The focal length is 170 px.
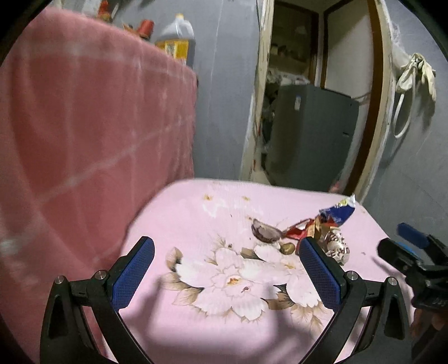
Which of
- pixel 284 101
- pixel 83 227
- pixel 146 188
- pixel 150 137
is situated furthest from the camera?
pixel 284 101

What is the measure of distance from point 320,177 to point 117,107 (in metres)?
1.270

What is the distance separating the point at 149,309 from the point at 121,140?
0.563 feet

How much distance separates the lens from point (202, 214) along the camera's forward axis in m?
0.235

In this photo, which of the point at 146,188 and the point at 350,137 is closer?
the point at 146,188

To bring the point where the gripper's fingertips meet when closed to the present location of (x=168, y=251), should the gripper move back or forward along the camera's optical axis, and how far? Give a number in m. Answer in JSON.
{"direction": "forward", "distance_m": 0.042}

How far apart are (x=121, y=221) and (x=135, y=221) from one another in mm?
33

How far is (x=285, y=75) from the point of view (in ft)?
4.928

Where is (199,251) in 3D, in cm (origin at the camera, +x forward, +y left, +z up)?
(17.9, 2.8, -7.0)

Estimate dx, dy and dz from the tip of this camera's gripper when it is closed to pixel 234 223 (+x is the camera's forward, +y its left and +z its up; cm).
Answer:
(10.0, -1.3, -1.4)

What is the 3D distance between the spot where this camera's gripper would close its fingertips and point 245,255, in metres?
0.075

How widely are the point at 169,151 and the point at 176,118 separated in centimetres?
7.5

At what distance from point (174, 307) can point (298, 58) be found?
2.175m

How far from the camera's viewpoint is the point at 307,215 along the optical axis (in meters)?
0.273

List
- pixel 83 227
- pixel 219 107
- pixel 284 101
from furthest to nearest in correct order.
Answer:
pixel 284 101 > pixel 219 107 > pixel 83 227

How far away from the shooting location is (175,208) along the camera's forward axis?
0.242 metres

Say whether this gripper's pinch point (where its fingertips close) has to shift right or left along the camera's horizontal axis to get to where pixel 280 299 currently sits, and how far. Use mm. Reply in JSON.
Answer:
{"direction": "right", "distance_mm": 54}

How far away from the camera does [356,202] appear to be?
1.023 feet

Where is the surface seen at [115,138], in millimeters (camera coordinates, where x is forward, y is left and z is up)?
(145, 112, 52)

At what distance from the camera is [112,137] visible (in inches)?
5.48

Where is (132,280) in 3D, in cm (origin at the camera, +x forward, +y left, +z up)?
(7.1, 4.9, -4.8)

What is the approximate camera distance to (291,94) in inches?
39.95

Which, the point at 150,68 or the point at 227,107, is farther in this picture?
the point at 227,107

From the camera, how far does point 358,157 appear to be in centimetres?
76.9

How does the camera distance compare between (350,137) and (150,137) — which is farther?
(350,137)

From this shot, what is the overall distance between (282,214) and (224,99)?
47.4 cm

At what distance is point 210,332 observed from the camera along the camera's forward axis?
0.335 feet
